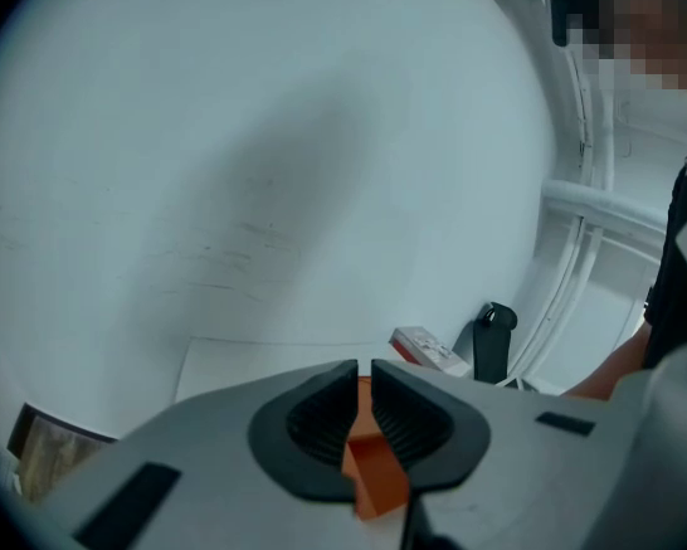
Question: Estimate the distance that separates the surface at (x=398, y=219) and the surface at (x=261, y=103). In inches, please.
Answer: I get 16.7 in.

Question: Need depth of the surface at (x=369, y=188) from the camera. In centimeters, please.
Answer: 43.4 cm.

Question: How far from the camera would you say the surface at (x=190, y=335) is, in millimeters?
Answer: Depth: 396 mm.

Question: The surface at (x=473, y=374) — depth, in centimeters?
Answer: Roughly 90.7 cm from the viewpoint.

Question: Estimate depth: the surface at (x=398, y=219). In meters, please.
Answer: It's 0.504 m away.

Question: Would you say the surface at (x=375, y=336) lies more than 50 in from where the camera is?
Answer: no

